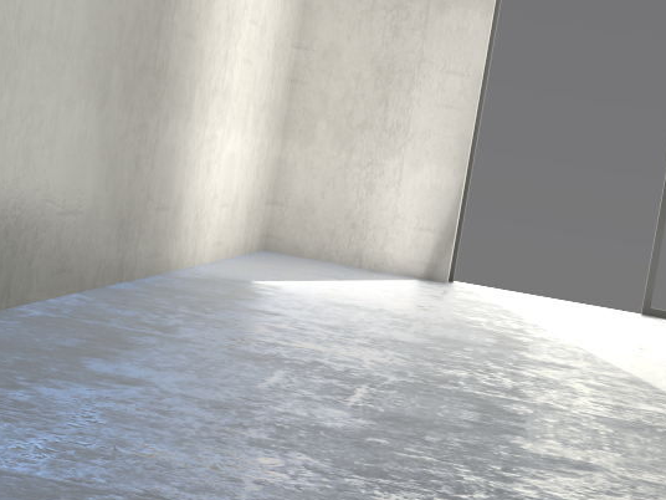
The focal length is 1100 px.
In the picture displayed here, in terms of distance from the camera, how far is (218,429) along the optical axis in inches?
104

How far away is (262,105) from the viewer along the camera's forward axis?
6.49m

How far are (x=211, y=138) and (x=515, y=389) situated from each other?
2.51 meters

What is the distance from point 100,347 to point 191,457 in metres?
1.07

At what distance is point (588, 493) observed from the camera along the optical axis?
100 inches

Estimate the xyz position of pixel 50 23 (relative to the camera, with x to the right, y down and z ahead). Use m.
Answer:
(-0.91, -0.74, 3.68)

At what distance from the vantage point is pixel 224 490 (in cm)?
220

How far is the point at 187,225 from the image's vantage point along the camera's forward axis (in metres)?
5.49

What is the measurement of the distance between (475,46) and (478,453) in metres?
4.45

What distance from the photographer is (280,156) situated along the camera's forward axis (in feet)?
23.2

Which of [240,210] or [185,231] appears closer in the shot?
[185,231]

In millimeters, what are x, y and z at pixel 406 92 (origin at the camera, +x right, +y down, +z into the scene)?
(465, -990, 6910)

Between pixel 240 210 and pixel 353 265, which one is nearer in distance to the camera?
pixel 240 210

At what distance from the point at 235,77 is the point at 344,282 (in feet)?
4.07

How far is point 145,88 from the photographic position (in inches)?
182

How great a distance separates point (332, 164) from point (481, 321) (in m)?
2.04

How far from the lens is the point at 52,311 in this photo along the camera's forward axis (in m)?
3.85

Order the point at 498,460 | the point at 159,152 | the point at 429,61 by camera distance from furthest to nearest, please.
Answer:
the point at 429,61 → the point at 159,152 → the point at 498,460

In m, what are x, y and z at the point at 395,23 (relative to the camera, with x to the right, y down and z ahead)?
(0.39, -1.43, 6.90)

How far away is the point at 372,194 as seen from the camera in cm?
698

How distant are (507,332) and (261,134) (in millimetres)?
2216

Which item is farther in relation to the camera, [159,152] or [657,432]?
[159,152]

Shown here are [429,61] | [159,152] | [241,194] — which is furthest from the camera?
[429,61]
